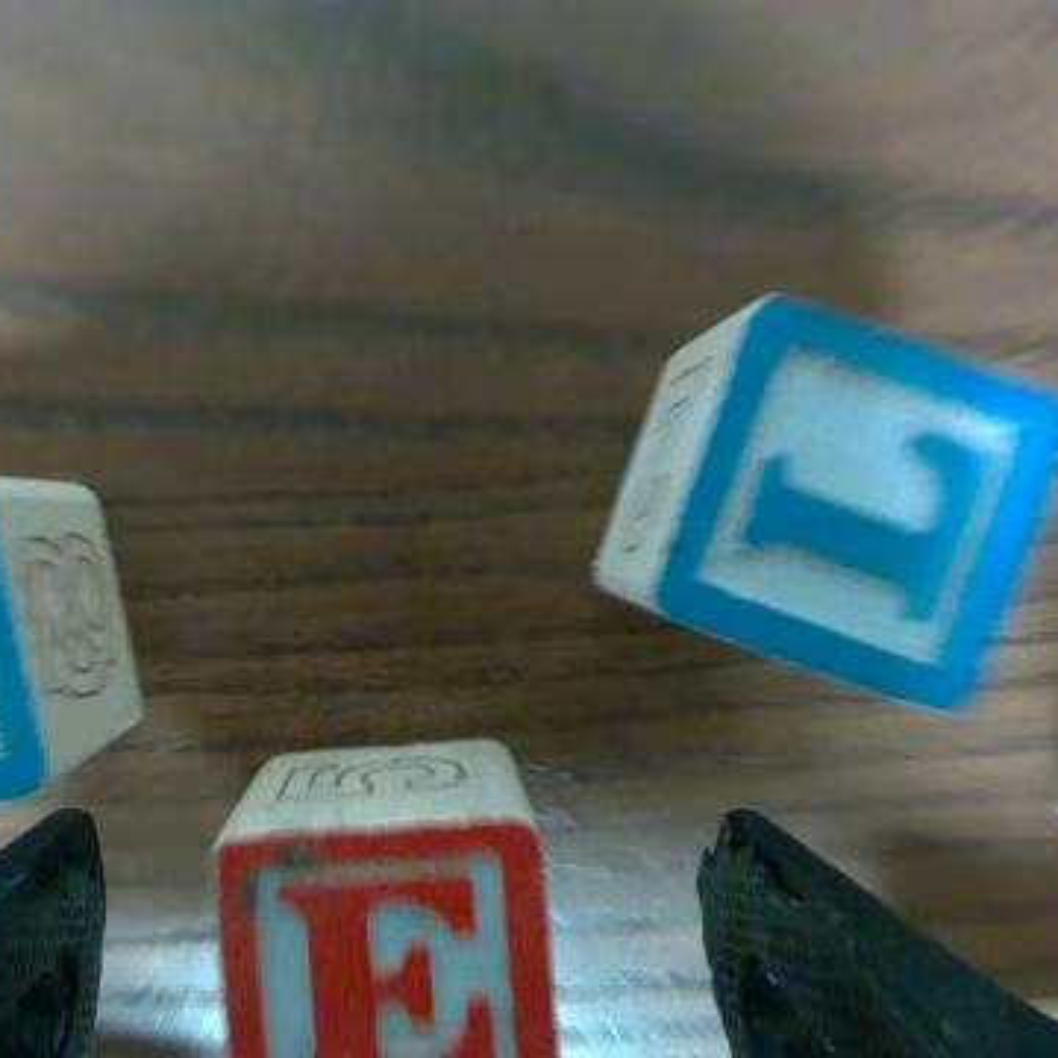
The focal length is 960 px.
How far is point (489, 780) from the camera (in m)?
0.10
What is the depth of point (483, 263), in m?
0.11
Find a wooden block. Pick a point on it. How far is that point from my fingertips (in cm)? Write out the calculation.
Where the fingertips would meet: at (385, 868), depth ~ 9.5 cm
Wooden block: at (377, 856), depth ~ 8.5 cm
Ahead = object depth - fingertip depth = 8.5 - 9.5 = -1.0 cm
Right of the fingertips ~ -0.1 cm
Down from the fingertips ~ -0.5 cm
Total distance = sqrt(ahead**2 + right**2 + down**2) = sqrt((-1.0)**2 + (-0.1)**2 + (-0.5)**2) = 1.1 cm
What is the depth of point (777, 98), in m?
0.11
